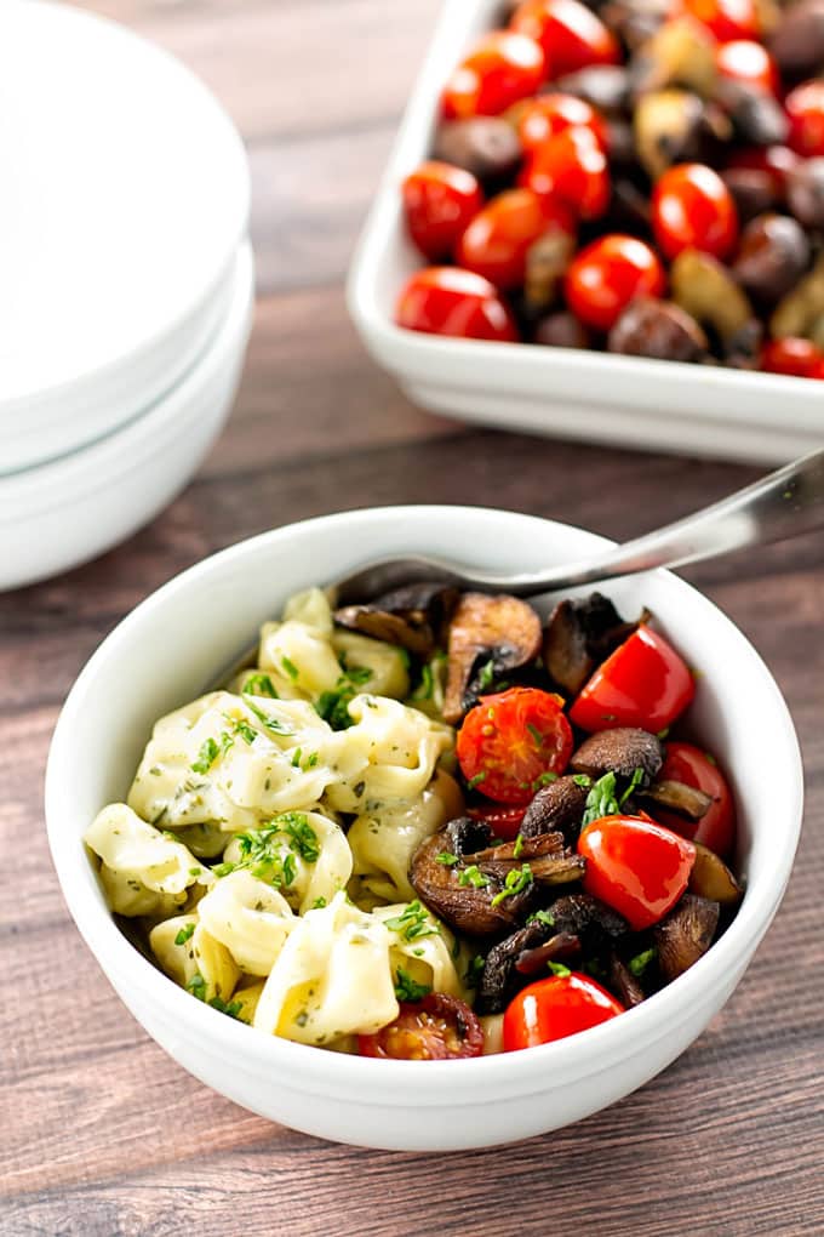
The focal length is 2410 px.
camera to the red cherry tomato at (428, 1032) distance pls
Around 18.8 in
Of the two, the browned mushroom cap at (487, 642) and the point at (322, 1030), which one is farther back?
The browned mushroom cap at (487, 642)
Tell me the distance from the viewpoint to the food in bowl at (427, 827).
Around 20.4 in
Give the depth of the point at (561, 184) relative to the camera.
Around 26.7 in
